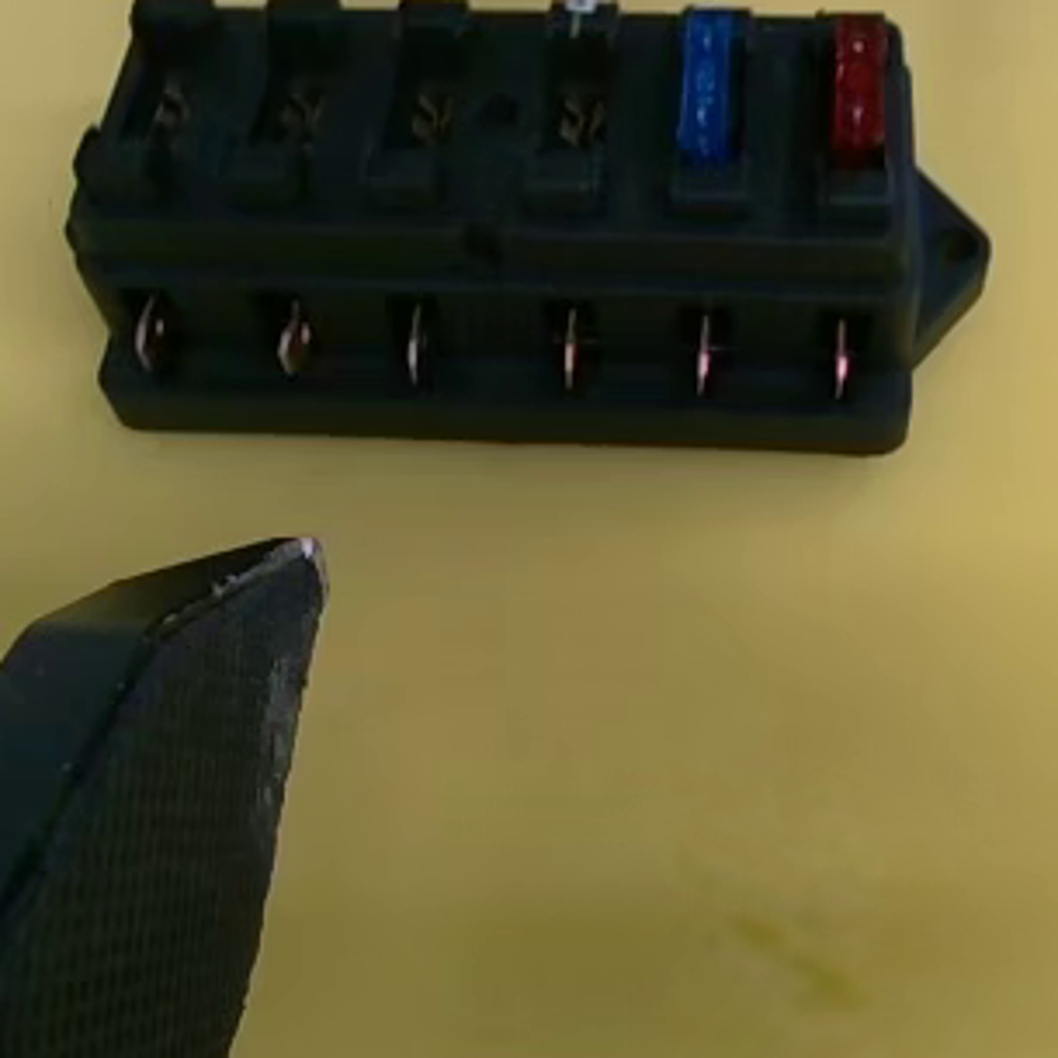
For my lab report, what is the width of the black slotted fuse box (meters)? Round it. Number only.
0.05
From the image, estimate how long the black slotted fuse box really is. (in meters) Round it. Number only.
0.10
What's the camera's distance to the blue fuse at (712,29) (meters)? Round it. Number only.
0.15
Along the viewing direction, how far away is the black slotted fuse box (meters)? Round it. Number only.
0.14
